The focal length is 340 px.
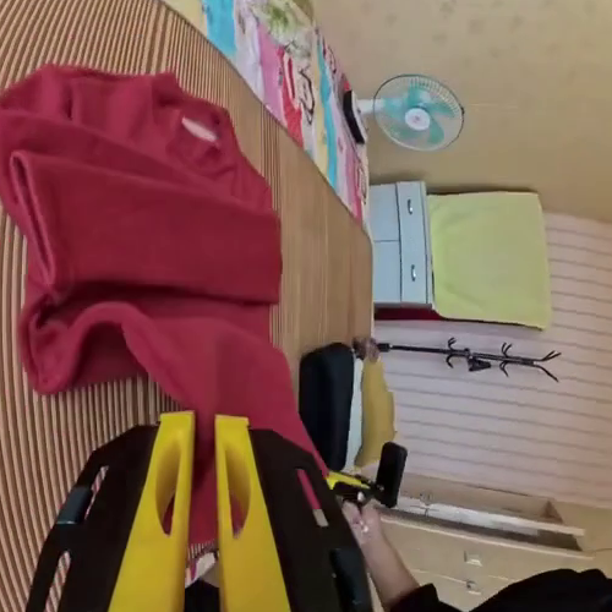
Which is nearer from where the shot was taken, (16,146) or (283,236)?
(16,146)

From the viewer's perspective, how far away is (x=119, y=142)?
27.4 cm

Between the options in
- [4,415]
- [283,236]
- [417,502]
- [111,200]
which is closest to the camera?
[4,415]

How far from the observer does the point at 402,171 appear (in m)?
2.200

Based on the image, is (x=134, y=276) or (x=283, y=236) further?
(x=283, y=236)

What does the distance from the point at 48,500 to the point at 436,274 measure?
94.27 inches

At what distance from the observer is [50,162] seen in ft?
0.644

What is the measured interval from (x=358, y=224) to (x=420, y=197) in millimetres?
1170

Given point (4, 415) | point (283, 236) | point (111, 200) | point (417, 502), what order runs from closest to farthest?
point (4, 415)
point (111, 200)
point (283, 236)
point (417, 502)

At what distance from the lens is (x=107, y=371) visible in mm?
241

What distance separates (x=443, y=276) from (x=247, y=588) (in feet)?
7.969

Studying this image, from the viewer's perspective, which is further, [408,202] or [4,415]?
[408,202]

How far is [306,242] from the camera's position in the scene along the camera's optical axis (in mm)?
801

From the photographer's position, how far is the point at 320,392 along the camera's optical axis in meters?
0.726

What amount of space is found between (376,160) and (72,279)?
216.6cm

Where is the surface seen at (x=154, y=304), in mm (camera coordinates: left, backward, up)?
(140, -307, 7)

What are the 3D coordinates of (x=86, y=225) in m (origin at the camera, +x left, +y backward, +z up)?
(0.153, -0.222, 0.070)

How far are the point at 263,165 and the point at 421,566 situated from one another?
1.704 m

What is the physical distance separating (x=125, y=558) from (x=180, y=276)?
30.4cm

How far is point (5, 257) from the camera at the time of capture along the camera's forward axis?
185 millimetres

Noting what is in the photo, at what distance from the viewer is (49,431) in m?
0.195

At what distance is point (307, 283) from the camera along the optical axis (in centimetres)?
79.4

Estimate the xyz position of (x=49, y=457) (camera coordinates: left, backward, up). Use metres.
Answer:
(0.192, -0.190, -0.104)
